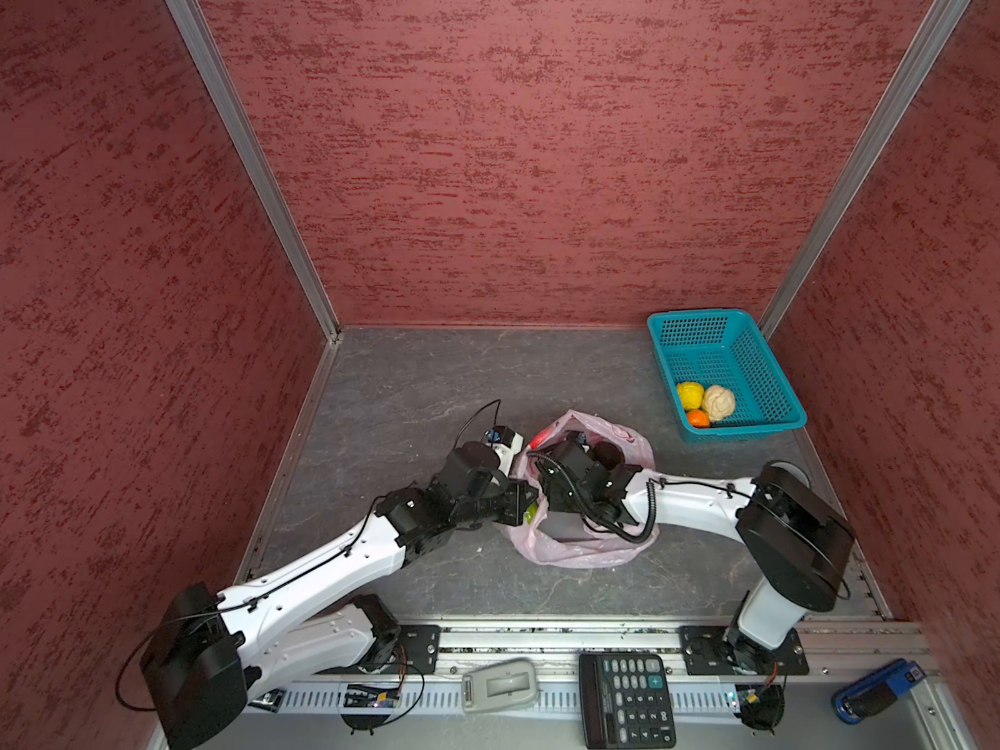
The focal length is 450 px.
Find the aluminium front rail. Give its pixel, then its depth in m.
(475, 643), 0.768 m
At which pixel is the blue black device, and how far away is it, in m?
(881, 686), 0.694 m
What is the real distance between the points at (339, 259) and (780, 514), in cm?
104.9
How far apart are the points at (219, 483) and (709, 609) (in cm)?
90.8
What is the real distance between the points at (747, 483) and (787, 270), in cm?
82.6
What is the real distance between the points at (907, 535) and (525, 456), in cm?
70.2
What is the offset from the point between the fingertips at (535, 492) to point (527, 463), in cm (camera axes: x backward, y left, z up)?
4.3, 1.5, 5.8
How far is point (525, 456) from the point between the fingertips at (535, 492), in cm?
8.9
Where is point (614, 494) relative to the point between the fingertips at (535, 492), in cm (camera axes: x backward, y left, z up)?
13.6, -10.8, 3.3
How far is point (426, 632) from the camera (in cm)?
76.9
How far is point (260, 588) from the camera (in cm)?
44.7
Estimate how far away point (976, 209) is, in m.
0.690
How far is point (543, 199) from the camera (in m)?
0.973
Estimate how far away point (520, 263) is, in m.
1.102
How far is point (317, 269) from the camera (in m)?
1.131
